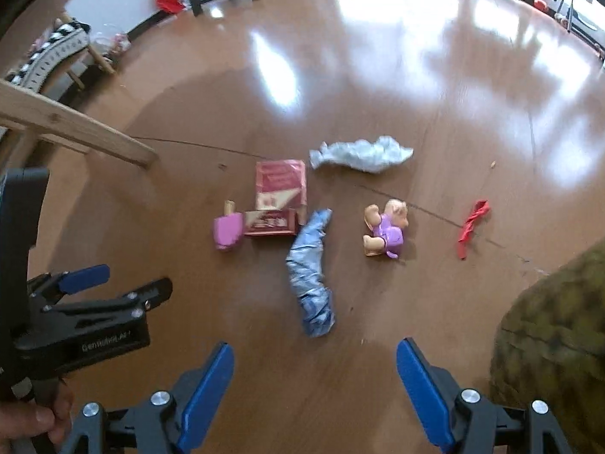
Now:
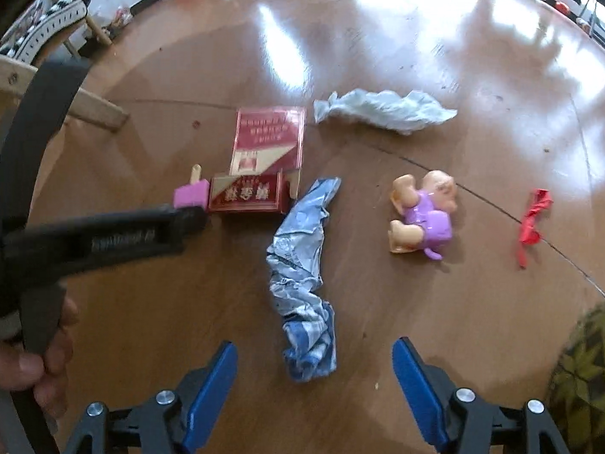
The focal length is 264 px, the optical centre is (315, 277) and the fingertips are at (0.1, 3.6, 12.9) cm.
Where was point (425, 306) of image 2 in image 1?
[391, 289]
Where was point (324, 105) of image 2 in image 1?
[318, 154]
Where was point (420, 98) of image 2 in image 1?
[386, 144]
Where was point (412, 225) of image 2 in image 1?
[377, 237]
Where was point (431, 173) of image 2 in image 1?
[390, 201]
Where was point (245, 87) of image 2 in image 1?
[257, 134]
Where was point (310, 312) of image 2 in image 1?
[316, 293]
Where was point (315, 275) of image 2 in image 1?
[318, 272]
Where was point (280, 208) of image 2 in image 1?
[293, 231]
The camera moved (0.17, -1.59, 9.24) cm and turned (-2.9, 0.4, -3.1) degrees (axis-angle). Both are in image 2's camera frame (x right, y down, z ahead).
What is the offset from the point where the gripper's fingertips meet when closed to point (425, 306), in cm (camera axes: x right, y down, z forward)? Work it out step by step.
Match in image 1: (391, 289)
Lens distortion: too large to triangulate
Depth by eye ≈ 15.0 cm
Right of the camera ≈ 6.7 cm
Down from the camera ≈ 1.7 cm
Offset = (right, down, depth) - fingertips = (6.7, 1.7, 15.0) - (0.1, 3.6, 12.9) = (6.6, -1.9, 2.1) cm
Would closing now pinch that exact spot? no
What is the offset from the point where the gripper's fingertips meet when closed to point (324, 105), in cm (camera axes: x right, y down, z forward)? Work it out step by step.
Match in image 1: (318, 154)
Lens distortion: too large to triangulate
Depth by eye ≈ 18.1 cm
Right of the camera ≈ 0.8 cm
Down from the camera ≈ -14.0 cm
Offset = (right, down, depth) - fingertips = (0.8, -14.0, 18.1) - (0.1, 3.6, 12.9) = (0.7, -17.6, 5.2) cm
Would closing now pinch that exact spot? no
